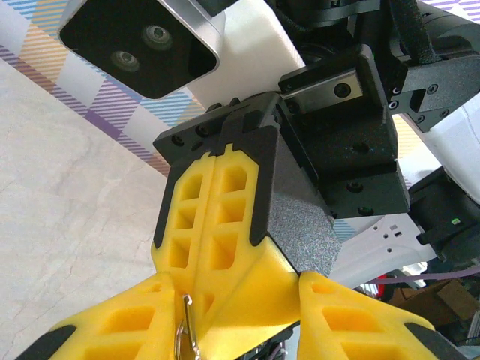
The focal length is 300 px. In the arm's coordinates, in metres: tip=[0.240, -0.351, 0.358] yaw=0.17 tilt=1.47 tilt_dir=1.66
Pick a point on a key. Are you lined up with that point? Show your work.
Key: at (190, 328)
Spot straight below the gripper: (238, 292)
Offset right in the picture ≈ -0.014 m
Offset up in the picture ≈ -0.014 m
Picture right, in the arm's axes = (cos(yaw), sin(yaw)) = (cos(0.17), sin(0.17)) = (0.986, 0.169)
Picture up, in the arm's axes = (-sin(yaw), cos(yaw)) = (-0.169, 0.986)
Move = offset right · picture right + offset up · picture up = -0.014 · (0.986, 0.169) + (-0.014) · (-0.169, 0.986) = (-0.011, -0.016) m
Target = tip + move = (0.240, -0.351) + (-0.011, -0.016) = (0.229, -0.367) m
Length of the move = √((-0.011)² + (-0.016)²) = 0.019 m
Lined up (within 0.02 m)? 0.019 < 0.02, so yes
